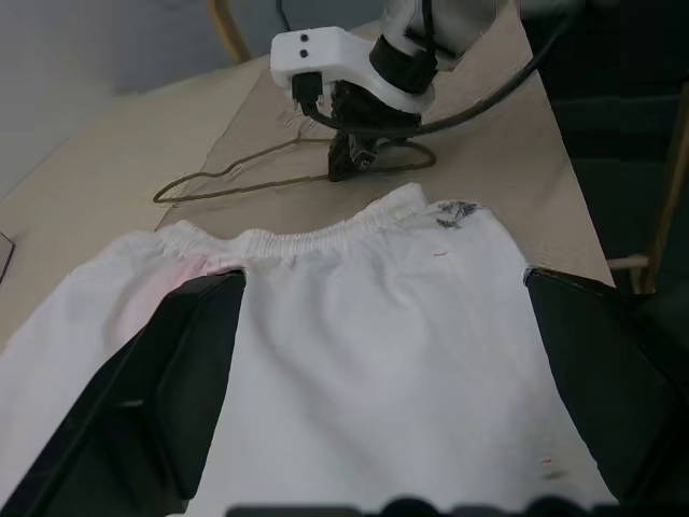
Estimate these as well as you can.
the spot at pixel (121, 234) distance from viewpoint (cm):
44.4
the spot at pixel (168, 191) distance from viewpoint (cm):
48.0
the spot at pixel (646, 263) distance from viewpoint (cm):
94.4
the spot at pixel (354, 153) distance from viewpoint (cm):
34.8
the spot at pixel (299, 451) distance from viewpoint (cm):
20.5
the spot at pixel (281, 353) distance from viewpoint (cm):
24.7
